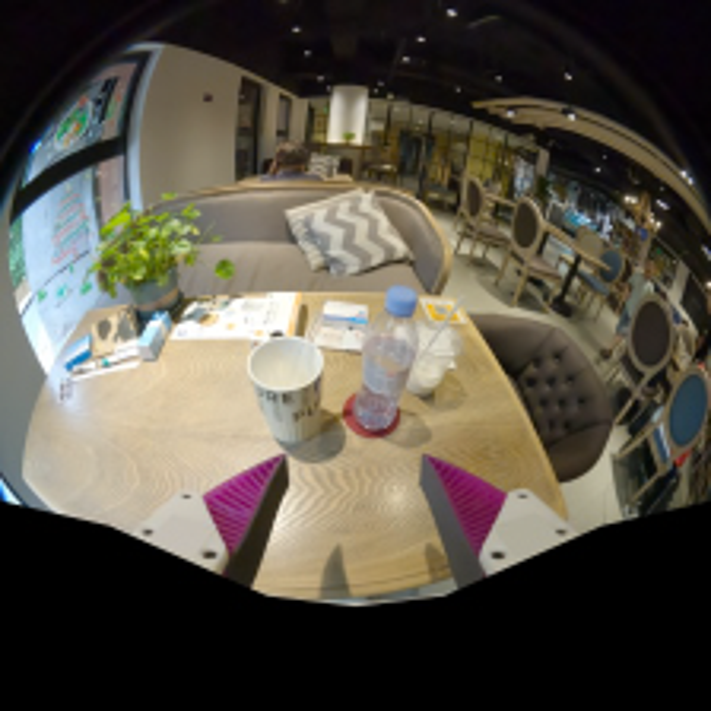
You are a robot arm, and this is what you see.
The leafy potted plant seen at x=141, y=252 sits 0.395 m from the camera.
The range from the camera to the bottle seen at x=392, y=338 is 0.267 m.
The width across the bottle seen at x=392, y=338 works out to 0.049 m.
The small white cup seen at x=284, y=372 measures 0.071 m across.
